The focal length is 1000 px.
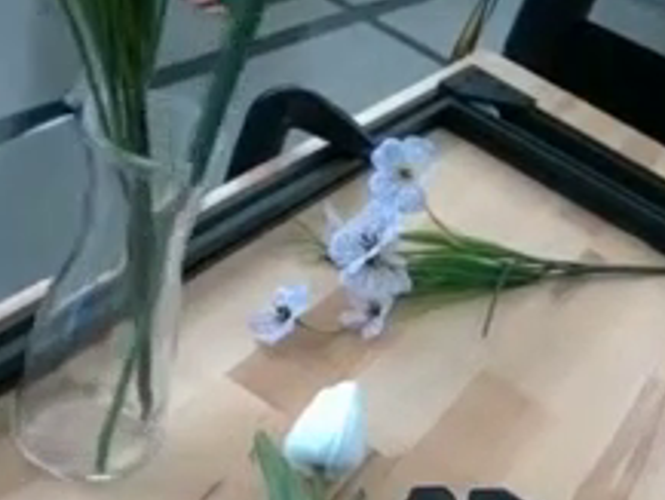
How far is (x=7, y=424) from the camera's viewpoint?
0.389m

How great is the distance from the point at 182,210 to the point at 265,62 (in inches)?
98.99

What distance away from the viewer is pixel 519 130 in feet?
2.410

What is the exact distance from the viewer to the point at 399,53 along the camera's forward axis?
312.6 centimetres

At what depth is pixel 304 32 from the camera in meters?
3.029

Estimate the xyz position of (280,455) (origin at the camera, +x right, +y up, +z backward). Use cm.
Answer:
(-2.1, -8.2, -39.2)

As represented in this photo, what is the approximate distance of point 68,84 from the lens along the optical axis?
7.817 ft

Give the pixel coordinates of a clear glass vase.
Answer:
(99,320)

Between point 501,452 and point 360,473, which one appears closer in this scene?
point 360,473

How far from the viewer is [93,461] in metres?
0.375

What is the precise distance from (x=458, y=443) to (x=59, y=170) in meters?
1.768

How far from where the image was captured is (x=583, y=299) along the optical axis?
599 mm

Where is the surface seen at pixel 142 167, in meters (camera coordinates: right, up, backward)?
(-0.058, 0.024, -0.310)

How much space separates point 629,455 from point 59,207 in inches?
65.34

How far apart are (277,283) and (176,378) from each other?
98 millimetres

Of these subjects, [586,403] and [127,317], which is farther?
[586,403]

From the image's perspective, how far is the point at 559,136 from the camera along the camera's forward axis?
739 mm
